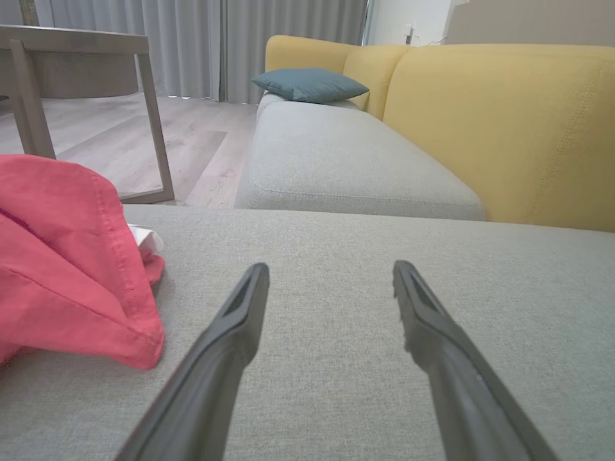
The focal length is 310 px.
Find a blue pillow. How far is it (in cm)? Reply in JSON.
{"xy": [304, 85], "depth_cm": 157.3}
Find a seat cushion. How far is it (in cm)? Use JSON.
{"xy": [333, 164], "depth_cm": 71.2}
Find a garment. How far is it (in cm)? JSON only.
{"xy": [36, 271], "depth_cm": 18.9}
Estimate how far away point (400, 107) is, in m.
1.375
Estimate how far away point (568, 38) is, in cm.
91.2
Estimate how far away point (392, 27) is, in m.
2.442
